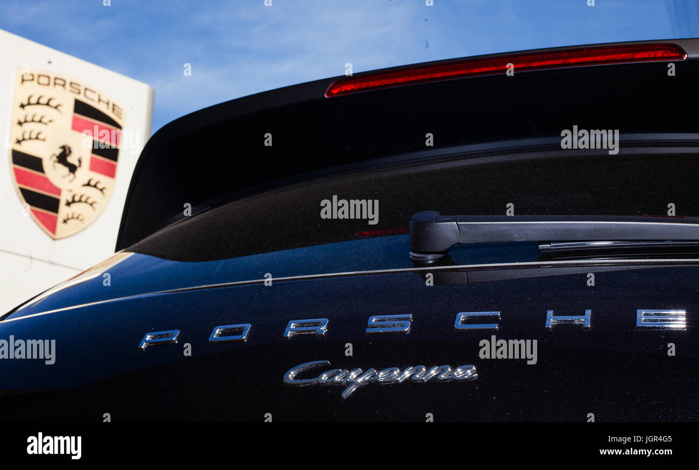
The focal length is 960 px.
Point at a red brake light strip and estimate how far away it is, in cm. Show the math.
Position in the image: (504, 60)
Endpoints: (328, 88), (680, 49)
Span in the image = √((680 − 328)² + (88 − 49)²) = 354 px
Real span ≈ 41.5 cm
Distance from the camera = focal length × real span ÷ span in the image = 960 × 41.5 ÷ 354 = 112.5 cm
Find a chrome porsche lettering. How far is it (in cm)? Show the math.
Position in the image: (407, 325)
Endpoints: (147, 334), (684, 317)
Span in the image = √((684 − 147)² + (334 − 317)²) = 537 px
Real span ≈ 46.1 cm
Distance from the camera = focal length × real span ÷ span in the image = 960 × 46.1 ÷ 537 = 82.4 cm
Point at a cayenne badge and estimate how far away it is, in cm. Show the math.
Position in the image: (375, 374)
Endpoints: (284, 378), (477, 373)
Span in the image = √((477 − 284)² + (378 − 373)²) = 193 px
Real span ≈ 16.0 cm
Distance from the camera = focal length × real span ÷ span in the image = 960 × 16.0 ÷ 193 = 79.6 cm
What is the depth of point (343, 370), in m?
0.803
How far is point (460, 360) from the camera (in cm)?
79.4
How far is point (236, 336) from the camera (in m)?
0.846
